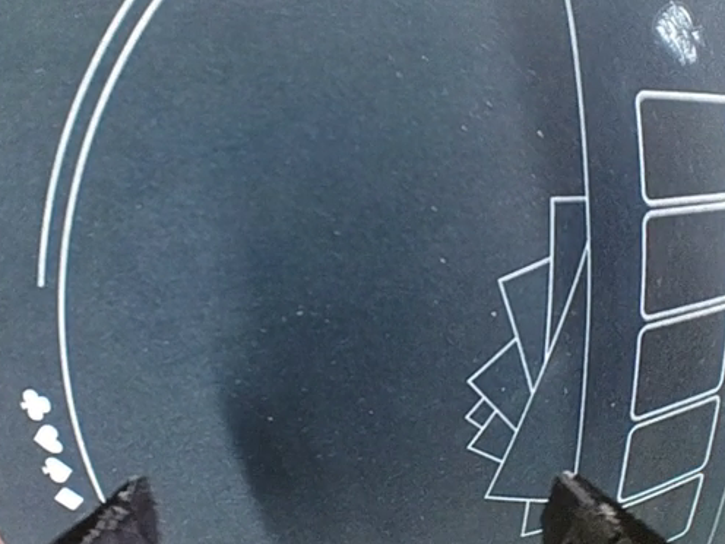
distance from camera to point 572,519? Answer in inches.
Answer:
3.3 inches, roughly.
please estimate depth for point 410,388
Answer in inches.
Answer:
Somewhere near 5.1 inches.
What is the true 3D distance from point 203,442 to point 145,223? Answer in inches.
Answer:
2.4 inches or so.
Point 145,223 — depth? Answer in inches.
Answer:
4.4 inches from the camera.
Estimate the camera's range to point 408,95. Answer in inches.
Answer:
4.5 inches.
